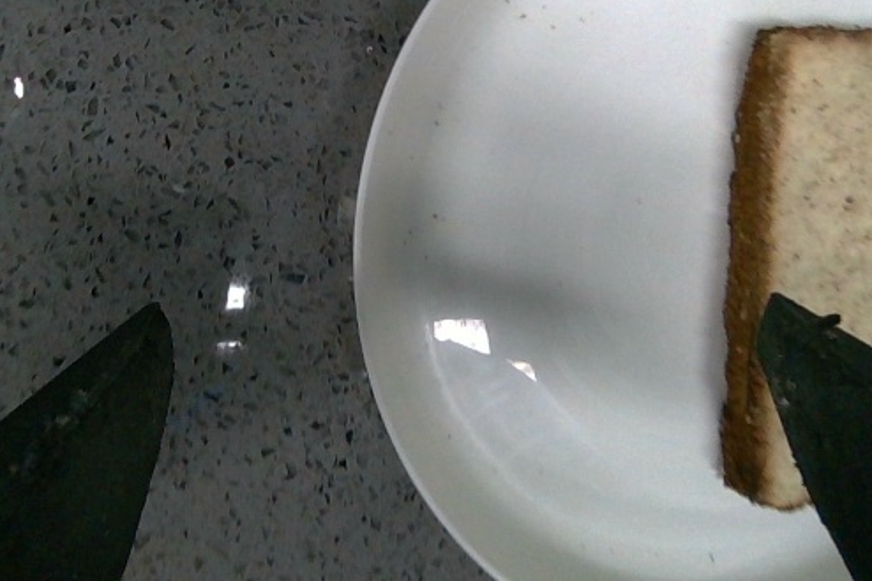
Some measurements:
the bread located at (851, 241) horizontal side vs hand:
right
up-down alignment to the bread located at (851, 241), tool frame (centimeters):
down by 2.1
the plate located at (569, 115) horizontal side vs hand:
right
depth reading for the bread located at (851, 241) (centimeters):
15.7
